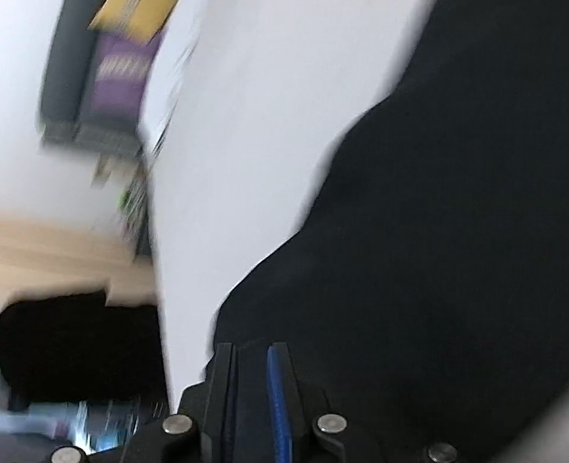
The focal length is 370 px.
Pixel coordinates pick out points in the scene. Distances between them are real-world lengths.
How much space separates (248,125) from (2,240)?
6.738 feet

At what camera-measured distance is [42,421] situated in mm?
2012

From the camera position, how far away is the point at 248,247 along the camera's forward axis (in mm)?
434

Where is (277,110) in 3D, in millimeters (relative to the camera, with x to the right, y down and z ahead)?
(-6, -145, 429)

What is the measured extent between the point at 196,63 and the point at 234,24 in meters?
0.387

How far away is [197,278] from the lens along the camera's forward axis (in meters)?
0.609

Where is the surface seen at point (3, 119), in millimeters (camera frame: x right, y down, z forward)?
(-1665, -726, 1688)

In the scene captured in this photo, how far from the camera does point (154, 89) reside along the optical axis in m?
1.468

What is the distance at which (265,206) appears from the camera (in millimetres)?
409

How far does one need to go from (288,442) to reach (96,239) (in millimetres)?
2419

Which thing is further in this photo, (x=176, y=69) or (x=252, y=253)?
(x=176, y=69)

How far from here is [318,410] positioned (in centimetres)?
8.6

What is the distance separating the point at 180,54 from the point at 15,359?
1475 mm

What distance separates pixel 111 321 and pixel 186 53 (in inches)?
46.90

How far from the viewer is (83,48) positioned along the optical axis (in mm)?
1604

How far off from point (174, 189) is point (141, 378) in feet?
3.168

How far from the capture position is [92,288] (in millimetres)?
1540

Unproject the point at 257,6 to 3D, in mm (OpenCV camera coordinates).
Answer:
(-40, -424, 605)

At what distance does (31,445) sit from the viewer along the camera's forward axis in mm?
1912

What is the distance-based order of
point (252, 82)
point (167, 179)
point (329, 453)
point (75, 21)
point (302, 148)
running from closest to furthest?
1. point (329, 453)
2. point (302, 148)
3. point (252, 82)
4. point (167, 179)
5. point (75, 21)

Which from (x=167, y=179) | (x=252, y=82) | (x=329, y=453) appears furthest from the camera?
(x=167, y=179)

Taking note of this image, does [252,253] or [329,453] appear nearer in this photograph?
[329,453]

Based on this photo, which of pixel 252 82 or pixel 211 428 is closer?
pixel 211 428
